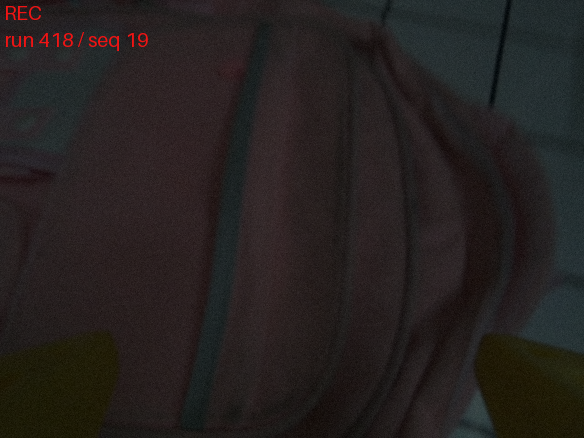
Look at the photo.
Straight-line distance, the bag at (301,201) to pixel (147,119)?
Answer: approx. 0.106m
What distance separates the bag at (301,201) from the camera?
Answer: approx. 0.154m
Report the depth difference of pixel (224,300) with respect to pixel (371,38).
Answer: approx. -0.084m
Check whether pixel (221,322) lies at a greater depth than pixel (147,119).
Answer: no
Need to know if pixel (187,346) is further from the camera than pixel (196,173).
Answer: no
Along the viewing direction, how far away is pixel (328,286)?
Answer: approx. 0.140m
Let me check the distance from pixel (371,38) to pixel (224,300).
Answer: approx. 0.183m
